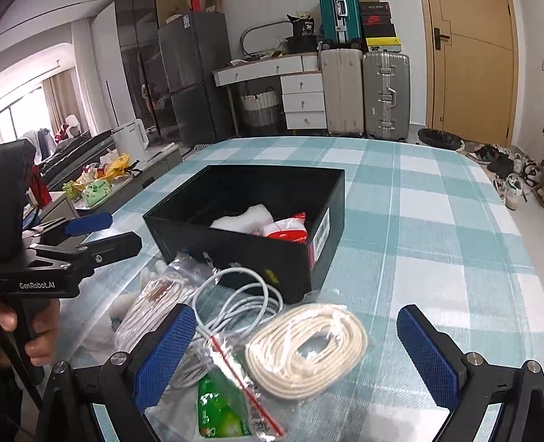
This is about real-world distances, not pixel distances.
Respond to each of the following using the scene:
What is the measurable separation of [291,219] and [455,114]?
232.9 centimetres

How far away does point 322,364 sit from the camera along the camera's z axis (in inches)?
5.18

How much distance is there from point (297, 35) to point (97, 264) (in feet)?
6.711

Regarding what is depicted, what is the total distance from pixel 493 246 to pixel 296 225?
23.9 centimetres

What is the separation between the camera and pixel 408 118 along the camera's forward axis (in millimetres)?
1489

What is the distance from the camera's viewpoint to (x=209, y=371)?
133mm

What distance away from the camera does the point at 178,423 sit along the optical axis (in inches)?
4.87

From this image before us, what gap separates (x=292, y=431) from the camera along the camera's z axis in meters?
0.115

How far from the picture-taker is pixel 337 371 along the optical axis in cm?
12.9

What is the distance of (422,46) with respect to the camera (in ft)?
4.615

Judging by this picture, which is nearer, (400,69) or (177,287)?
(177,287)

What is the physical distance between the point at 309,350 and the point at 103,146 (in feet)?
6.906

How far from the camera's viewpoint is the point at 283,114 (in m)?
2.062

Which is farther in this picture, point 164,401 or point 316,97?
point 316,97

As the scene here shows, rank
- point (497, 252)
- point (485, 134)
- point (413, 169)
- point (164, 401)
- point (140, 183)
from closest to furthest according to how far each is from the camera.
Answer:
point (164, 401), point (497, 252), point (413, 169), point (140, 183), point (485, 134)

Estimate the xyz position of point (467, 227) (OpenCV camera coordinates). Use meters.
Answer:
(0.242, 0.003, 0.236)

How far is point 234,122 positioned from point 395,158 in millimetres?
2185

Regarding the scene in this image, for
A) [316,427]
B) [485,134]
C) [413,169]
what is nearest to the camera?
[316,427]

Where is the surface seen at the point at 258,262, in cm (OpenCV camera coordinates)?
(-1.0, 3.1, 18.4)

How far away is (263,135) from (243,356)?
2154mm

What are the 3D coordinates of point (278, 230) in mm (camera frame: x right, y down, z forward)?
(7, 10, 249)

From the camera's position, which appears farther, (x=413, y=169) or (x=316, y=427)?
(x=413, y=169)

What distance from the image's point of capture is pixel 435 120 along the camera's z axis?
1.755m
